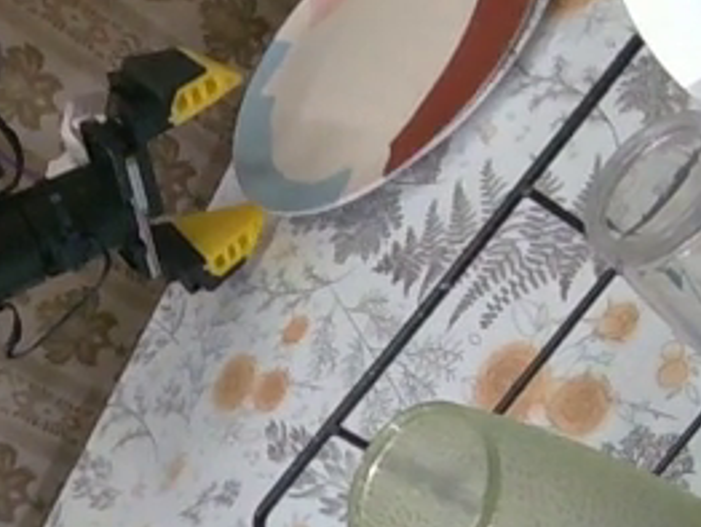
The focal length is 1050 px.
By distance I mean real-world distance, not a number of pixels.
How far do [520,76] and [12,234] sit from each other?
0.980ft

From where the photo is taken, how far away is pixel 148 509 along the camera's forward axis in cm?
65.8

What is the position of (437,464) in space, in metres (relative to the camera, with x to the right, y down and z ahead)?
(0.024, 0.057, 0.307)

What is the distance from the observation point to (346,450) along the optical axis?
0.56m

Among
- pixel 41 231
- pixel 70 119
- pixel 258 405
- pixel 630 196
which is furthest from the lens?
pixel 70 119

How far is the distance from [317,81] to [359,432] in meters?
0.29

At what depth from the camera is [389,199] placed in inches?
24.93

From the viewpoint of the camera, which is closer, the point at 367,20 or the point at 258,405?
the point at 258,405

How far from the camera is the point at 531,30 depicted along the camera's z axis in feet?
1.95

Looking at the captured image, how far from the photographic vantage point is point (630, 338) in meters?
0.46

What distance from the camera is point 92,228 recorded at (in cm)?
59.8

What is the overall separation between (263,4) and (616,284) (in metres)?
0.51

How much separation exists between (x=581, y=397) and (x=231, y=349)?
274 mm

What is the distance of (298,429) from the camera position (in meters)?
0.59

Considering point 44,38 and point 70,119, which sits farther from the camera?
point 44,38

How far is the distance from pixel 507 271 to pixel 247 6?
1.460 feet

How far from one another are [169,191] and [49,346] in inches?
6.38

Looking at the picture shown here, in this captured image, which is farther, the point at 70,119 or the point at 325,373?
the point at 70,119

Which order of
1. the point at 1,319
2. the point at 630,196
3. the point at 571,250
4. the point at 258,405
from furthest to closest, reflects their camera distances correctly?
the point at 1,319
the point at 258,405
the point at 571,250
the point at 630,196

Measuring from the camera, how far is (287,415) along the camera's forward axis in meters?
0.60

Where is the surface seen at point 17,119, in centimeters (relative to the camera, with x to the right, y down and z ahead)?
(-25.6, -11.2, 77.7)

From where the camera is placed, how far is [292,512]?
56.2 cm

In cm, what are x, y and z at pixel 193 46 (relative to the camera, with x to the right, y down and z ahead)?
(-13.0, -18.0, 85.9)
